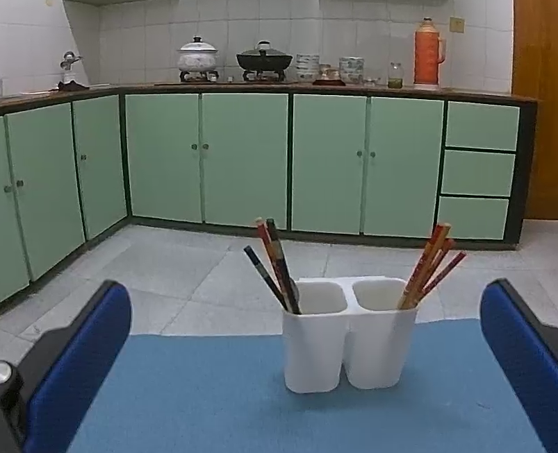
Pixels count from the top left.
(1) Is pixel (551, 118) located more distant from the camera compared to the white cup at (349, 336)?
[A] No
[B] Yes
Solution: B
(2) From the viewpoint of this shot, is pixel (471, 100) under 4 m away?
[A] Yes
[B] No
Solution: A
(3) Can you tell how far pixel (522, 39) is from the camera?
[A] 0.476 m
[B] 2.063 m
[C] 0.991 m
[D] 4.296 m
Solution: B
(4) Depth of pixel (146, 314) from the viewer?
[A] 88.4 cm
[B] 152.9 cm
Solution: B
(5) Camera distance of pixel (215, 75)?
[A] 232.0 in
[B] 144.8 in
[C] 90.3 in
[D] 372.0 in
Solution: C
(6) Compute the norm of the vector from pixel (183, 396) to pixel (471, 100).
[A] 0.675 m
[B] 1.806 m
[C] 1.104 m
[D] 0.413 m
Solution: B
